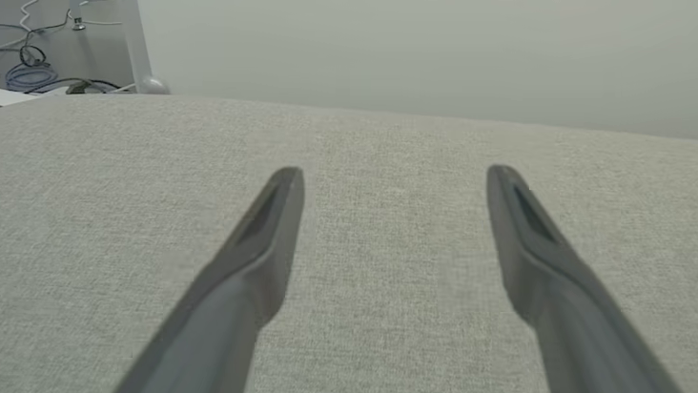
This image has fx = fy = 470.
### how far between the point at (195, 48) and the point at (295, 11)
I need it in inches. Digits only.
6.2

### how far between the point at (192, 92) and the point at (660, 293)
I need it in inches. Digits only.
24.9

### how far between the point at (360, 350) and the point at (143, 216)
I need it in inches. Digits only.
6.1

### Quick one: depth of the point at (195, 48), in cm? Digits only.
64.1

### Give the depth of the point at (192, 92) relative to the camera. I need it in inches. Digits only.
27.1

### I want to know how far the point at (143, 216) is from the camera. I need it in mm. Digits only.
286

